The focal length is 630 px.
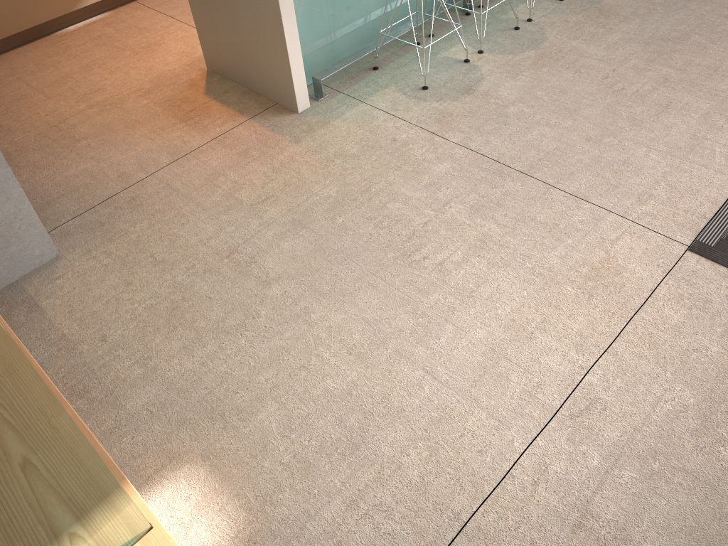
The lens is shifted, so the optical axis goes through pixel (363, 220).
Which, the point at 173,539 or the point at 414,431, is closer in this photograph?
the point at 173,539

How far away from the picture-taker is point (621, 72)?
3.19 metres

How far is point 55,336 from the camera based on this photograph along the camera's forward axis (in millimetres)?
2198

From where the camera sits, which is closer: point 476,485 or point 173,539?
point 173,539

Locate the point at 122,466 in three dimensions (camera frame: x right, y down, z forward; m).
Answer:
(-0.70, 0.71, 1.81)

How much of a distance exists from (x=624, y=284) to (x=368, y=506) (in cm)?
114

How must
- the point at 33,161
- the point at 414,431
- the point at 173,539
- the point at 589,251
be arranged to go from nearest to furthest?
the point at 173,539
the point at 414,431
the point at 589,251
the point at 33,161

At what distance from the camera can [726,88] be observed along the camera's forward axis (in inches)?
118

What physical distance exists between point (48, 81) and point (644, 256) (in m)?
3.29

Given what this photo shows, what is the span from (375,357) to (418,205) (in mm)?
757

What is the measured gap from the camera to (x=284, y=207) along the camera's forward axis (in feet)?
8.58

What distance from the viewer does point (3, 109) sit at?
343 centimetres

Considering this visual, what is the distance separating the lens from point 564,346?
1.99 meters

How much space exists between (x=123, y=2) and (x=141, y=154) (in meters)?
1.98

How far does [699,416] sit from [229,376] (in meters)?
1.40

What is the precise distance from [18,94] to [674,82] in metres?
3.50

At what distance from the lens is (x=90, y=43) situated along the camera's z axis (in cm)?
398

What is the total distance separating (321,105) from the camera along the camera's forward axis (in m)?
3.19

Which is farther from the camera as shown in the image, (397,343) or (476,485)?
(397,343)

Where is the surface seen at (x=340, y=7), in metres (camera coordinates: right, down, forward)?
(-0.12, -1.11, 3.28)

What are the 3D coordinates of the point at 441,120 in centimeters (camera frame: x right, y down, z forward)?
(37, -48, 300)

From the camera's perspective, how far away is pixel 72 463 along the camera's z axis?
4.02 ft

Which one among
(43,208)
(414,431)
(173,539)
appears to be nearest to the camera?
(173,539)
